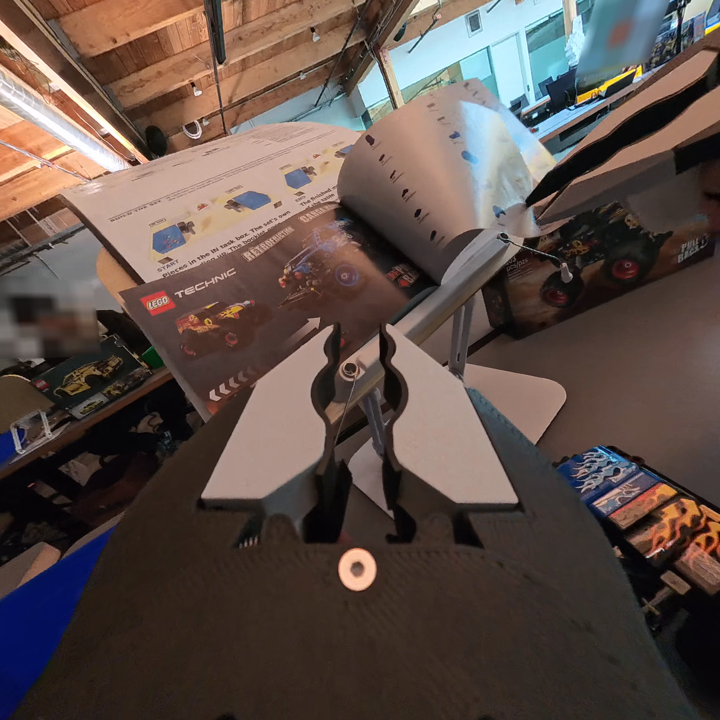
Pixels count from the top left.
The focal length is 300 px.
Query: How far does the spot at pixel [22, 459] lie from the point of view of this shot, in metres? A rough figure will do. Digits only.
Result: 1.37
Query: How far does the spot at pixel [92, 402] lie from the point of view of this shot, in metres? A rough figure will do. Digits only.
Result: 1.48
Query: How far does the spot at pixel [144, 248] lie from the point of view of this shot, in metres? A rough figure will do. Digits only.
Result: 0.23
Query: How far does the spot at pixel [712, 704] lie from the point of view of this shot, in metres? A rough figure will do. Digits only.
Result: 0.14
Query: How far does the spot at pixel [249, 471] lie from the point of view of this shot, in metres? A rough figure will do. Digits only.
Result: 0.07
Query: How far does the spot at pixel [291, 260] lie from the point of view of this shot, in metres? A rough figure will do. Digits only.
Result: 0.23
